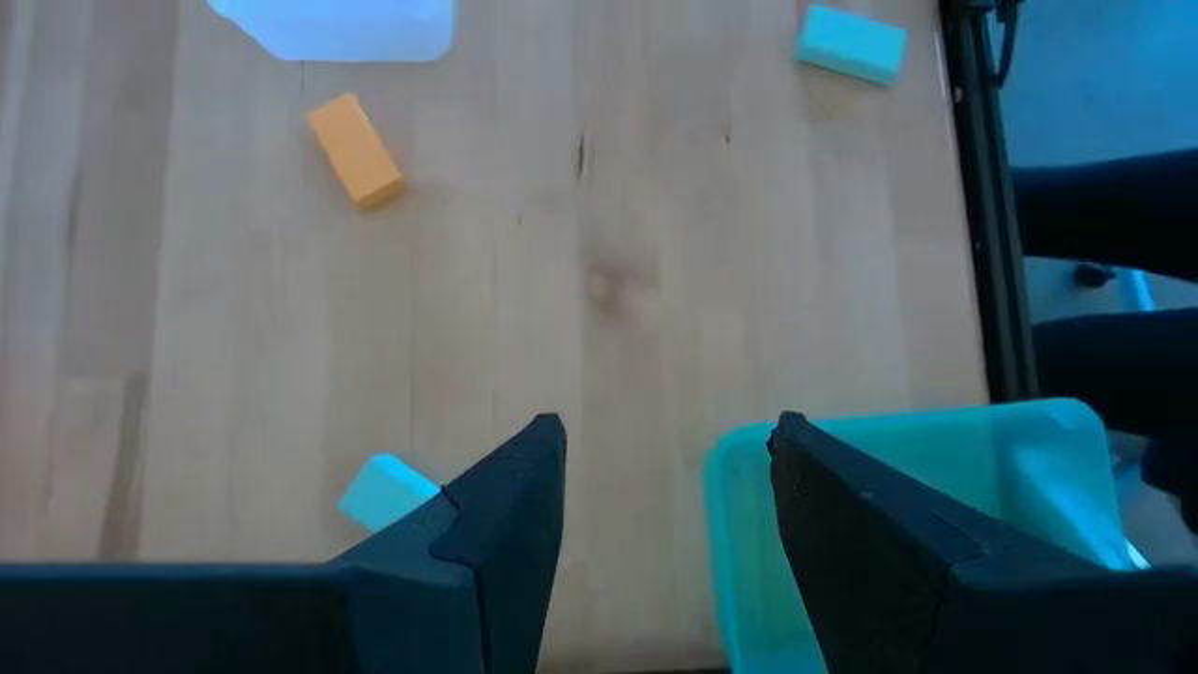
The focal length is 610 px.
Of the two ends of the x-interval covering the orange block at (347, 137) and the mint green block at (850, 45), which, right or left, is set by the mint green block at (850, 45)?
A) right
B) left
Answer: A
In the camera image, the orange block at (347, 137) is absent from which side of the mint green block at (850, 45): left or right?
A) left
B) right
Answer: B
